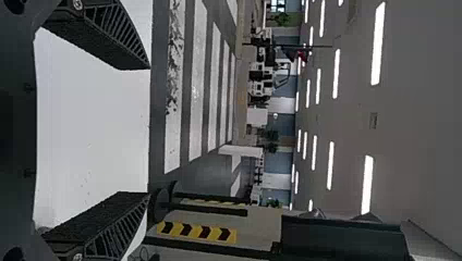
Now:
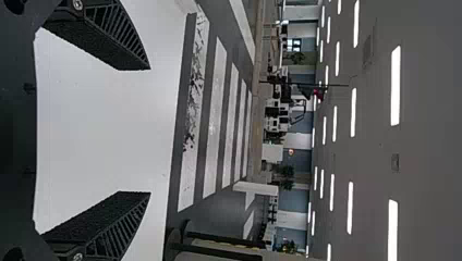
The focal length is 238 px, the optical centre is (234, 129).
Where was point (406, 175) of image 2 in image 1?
[383, 132]
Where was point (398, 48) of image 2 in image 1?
[383, 4]
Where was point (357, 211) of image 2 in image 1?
[337, 168]
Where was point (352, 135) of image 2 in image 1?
[334, 97]
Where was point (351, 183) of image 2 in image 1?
[332, 143]
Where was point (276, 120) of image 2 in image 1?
[260, 84]
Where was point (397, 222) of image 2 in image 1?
[371, 175]
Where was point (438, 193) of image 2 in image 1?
[409, 146]
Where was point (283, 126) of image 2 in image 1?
[268, 90]
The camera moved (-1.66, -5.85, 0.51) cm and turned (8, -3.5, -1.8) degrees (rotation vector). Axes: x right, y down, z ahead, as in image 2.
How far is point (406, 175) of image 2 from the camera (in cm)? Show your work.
Match in image 1: (383, 132)
Lens distortion: small
Without the rotation = (383, 132) rotated by (-8, 3.5, 1.8) degrees = (406, 172)
Disparity in y = 172 - 175 = -3 px, too small to triangulate
Depth: about 324.2 cm
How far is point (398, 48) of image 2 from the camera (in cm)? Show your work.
Match in image 1: (383, 4)
Lens distortion: small
Without the rotation = (383, 4) rotated by (-8, 3.5, 1.8) degrees = (398, 44)
Disparity in y = 44 - 48 = -4 px, too small to triangulate
Depth: about 373.5 cm
